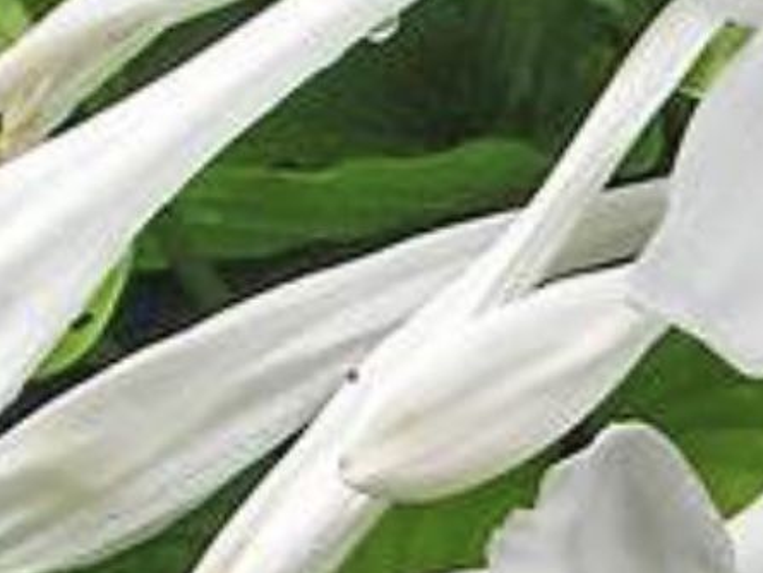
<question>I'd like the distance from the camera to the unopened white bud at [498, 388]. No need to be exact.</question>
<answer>45 cm</answer>
